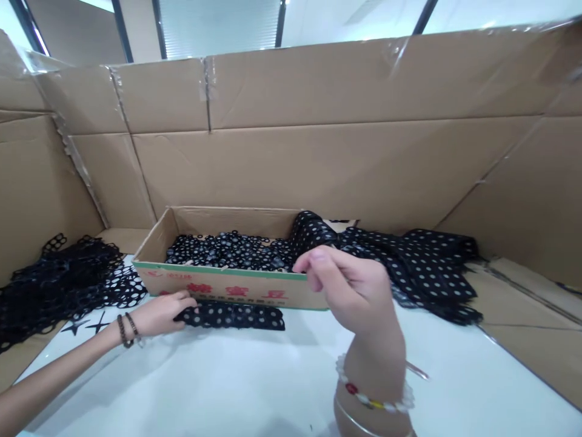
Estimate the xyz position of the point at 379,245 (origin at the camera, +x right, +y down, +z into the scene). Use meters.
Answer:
(0.223, 0.100, 0.674)

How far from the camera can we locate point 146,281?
32.9cm

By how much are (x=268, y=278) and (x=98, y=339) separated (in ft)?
0.954

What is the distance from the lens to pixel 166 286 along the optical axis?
34.9 centimetres

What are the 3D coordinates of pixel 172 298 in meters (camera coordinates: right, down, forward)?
(-0.199, 0.193, 0.292)

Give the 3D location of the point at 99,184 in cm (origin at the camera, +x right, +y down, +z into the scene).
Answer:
(-60.8, -15.4, 45.5)

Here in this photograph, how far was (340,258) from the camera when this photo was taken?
0.649 ft

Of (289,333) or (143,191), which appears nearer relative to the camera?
(289,333)

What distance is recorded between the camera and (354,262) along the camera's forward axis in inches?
7.76

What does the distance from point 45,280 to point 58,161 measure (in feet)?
1.359

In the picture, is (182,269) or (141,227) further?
(141,227)

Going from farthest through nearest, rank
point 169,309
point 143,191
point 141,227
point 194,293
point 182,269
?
1. point 141,227
2. point 143,191
3. point 194,293
4. point 182,269
5. point 169,309

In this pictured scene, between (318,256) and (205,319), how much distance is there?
31.4 centimetres

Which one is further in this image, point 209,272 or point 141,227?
point 141,227

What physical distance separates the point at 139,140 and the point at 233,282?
53.5 centimetres

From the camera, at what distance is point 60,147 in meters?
0.315

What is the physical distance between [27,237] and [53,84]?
49.3cm

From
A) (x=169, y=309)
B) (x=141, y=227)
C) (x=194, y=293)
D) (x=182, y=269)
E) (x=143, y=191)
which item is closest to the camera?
(x=169, y=309)

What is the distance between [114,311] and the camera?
315 mm

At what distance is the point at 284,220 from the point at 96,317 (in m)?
0.577

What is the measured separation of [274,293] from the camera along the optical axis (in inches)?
15.63

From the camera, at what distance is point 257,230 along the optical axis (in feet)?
2.086

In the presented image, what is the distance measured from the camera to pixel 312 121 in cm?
52.3
